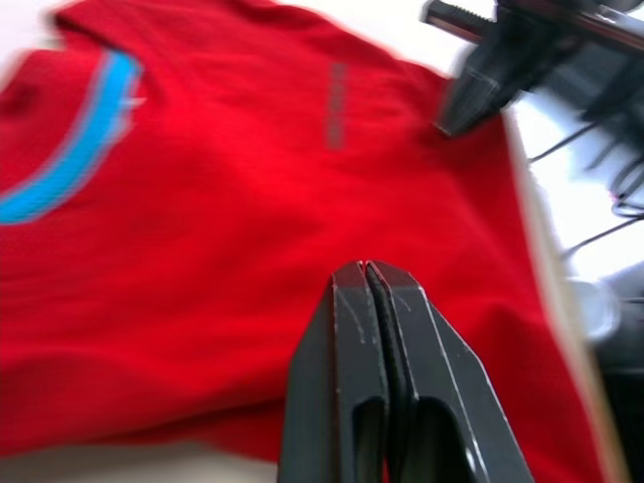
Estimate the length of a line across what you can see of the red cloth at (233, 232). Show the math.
True size ≈ 19.6 cm
Endpoints: (14, 221), (526, 247)
Size in the image = √((526 − 14)² + (247 − 221)²) = 513 px
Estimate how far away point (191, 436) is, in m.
0.104
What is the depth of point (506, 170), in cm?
19.5
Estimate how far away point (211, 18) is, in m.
0.221
